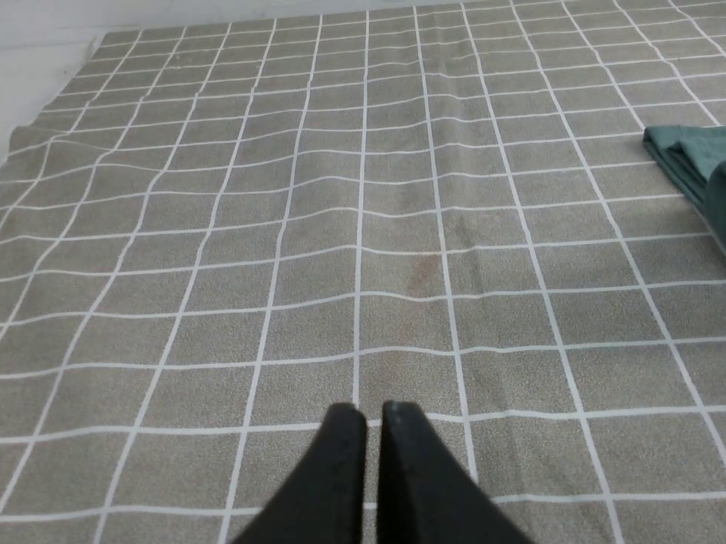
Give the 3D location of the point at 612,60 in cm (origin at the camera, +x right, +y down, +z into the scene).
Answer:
(20.3, -17.3, 56.1)

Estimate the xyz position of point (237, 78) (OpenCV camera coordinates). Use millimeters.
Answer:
(-112, -172, 608)

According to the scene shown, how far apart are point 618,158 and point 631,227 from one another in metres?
0.08

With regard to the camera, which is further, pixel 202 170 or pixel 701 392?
pixel 202 170

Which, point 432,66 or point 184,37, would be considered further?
point 184,37

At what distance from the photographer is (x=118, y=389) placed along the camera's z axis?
0.32m

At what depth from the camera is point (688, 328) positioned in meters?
0.32

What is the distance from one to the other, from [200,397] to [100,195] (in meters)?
0.21

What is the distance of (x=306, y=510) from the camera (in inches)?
3.15

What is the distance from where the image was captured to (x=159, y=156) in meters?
0.51

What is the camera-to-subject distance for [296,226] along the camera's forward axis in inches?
16.17

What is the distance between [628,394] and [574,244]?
0.356 ft

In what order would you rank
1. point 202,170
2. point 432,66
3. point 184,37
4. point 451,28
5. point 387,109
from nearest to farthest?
point 202,170 → point 387,109 → point 432,66 → point 451,28 → point 184,37

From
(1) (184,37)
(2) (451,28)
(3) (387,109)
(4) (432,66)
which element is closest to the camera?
(3) (387,109)

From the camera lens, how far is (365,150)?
48.1cm

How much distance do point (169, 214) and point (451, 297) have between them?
0.20 meters

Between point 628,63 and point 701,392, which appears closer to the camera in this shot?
point 701,392

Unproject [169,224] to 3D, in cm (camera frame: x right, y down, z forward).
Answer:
(-12.1, -3.0, 42.9)

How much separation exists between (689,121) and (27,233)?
44.3 centimetres

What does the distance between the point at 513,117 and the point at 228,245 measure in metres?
0.23

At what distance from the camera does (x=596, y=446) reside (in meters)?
0.27

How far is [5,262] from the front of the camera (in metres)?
0.41

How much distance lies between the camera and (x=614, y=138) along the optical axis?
459 millimetres
